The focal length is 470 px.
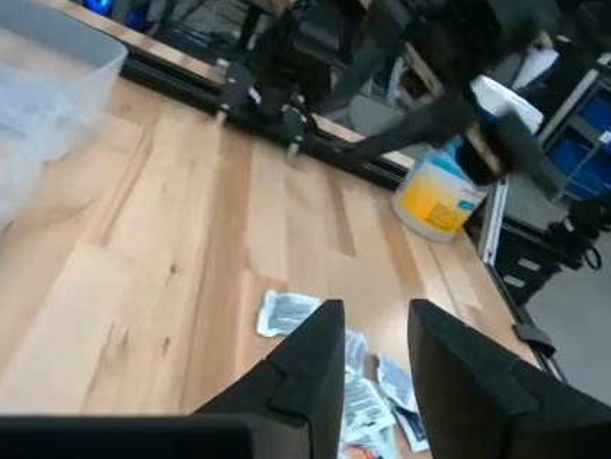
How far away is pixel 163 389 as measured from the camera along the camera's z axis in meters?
0.300

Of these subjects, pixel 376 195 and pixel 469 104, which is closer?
pixel 469 104

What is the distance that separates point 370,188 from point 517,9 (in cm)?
45.5

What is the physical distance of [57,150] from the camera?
1.401 ft

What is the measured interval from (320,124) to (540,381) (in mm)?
749

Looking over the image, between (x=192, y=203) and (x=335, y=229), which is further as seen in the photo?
(x=335, y=229)

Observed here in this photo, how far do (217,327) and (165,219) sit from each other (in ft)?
0.415

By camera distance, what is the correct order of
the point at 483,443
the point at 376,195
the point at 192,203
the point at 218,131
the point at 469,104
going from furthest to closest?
1. the point at 376,195
2. the point at 218,131
3. the point at 192,203
4. the point at 469,104
5. the point at 483,443

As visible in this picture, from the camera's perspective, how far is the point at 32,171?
1.275 feet

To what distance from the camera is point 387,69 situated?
0.310m

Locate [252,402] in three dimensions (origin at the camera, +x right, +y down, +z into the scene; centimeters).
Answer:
(-0.7, 2.2, 6.1)

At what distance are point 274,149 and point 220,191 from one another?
0.169 m

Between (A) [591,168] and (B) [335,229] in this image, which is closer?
(B) [335,229]

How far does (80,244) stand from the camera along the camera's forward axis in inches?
14.42

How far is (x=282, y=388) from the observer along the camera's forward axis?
6.5cm

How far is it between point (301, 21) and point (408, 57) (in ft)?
1.027

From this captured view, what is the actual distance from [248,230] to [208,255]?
2.63 inches

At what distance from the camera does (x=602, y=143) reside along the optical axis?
4198 mm

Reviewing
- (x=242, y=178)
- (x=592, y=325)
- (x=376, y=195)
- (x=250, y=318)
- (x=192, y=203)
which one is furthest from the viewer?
(x=592, y=325)

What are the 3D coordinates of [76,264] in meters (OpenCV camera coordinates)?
(-0.165, 0.025, 0.349)

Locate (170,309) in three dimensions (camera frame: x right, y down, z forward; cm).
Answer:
(-9.9, 5.9, 35.4)

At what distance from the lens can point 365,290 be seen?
1.603 ft

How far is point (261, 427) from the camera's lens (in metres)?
0.035
